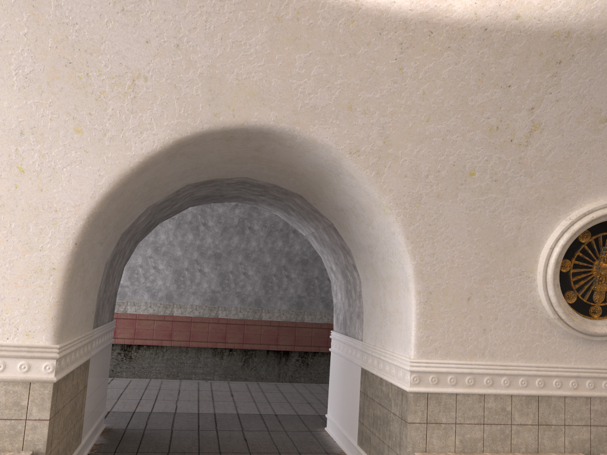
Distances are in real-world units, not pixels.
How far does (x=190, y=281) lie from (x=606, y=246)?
9076 mm

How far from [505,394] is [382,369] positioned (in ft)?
3.52

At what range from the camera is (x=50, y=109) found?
3.44m

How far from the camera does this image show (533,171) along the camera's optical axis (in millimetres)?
4122

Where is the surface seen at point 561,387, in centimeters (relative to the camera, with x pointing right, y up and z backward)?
(221, -137, -449)

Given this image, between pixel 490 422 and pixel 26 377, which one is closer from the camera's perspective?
pixel 26 377

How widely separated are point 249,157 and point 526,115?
2.24 metres

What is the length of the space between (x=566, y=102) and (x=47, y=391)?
4261 millimetres

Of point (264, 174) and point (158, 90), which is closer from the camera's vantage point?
point (158, 90)

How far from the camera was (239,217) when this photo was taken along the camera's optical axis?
452 inches

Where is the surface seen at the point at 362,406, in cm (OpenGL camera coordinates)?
(60, -182, -533)

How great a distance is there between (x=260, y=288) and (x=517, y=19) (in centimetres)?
953

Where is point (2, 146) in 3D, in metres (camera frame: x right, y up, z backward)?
(-2.01, 0.54, -3.50)

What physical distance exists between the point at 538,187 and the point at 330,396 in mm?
3737

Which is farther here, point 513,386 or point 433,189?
point 513,386

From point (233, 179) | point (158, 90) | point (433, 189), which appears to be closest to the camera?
point (158, 90)

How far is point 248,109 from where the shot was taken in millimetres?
3605

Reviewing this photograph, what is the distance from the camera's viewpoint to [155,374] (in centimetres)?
1168

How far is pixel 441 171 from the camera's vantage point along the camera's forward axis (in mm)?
4017

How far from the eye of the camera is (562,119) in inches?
154

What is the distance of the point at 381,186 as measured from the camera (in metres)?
4.00

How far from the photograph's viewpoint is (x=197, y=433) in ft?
19.9

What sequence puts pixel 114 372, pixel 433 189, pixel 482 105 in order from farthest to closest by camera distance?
pixel 114 372
pixel 433 189
pixel 482 105
